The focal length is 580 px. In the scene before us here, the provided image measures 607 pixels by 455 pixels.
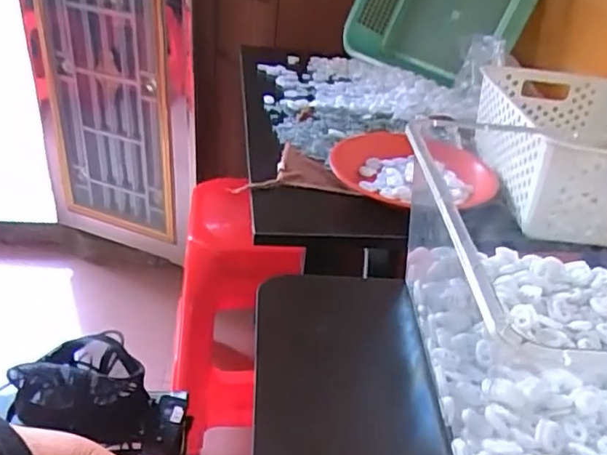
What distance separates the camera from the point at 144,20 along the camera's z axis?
129.5cm

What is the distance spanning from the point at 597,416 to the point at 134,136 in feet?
4.464

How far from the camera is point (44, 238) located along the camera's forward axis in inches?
69.38

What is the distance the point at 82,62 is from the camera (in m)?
1.418

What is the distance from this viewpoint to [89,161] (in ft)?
5.162

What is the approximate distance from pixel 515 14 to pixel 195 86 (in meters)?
0.754

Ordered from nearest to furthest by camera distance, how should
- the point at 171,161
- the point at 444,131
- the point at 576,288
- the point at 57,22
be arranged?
the point at 576,288
the point at 444,131
the point at 57,22
the point at 171,161

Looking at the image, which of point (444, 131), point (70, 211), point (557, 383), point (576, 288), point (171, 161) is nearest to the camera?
point (557, 383)

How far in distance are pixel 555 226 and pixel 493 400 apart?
0.983ft

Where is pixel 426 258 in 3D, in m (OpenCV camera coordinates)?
(0.110, 0.028, 0.514)

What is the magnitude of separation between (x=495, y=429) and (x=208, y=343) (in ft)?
3.943

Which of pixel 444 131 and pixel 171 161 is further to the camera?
pixel 171 161

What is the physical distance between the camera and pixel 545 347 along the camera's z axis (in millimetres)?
434

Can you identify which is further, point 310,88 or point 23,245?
point 23,245

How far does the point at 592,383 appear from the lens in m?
0.406

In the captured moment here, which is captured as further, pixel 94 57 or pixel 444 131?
pixel 94 57

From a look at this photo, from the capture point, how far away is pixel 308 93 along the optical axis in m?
1.009

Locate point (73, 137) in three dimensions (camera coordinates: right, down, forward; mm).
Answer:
(-620, -237, 1597)

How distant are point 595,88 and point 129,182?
118.8 centimetres

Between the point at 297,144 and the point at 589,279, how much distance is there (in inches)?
16.13

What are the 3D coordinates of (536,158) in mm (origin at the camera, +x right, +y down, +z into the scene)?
(240, -70, 598)

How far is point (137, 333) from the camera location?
5.850 ft

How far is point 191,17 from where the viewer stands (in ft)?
4.246
